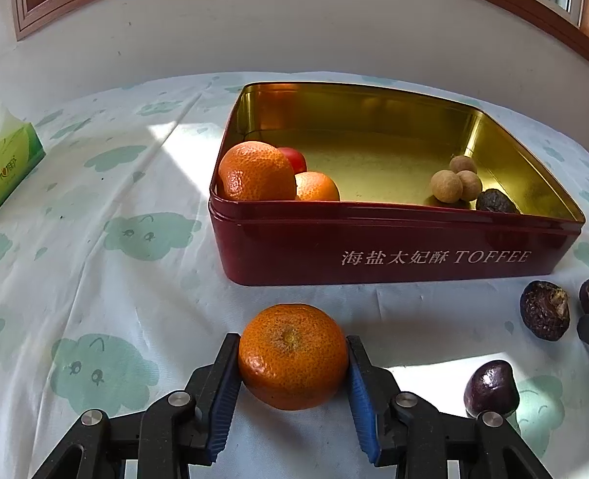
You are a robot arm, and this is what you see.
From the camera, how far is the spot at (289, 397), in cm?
It's about 9 centimeters away.
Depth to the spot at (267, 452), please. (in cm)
The camera is 9 centimeters from the spot at (267, 452).
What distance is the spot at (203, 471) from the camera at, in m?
Maybe 0.08 meters.
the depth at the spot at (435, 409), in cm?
Maybe 7 centimeters.
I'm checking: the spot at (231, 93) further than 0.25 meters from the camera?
Yep
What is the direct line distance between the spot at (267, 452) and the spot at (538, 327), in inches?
Approximately 6 inches.
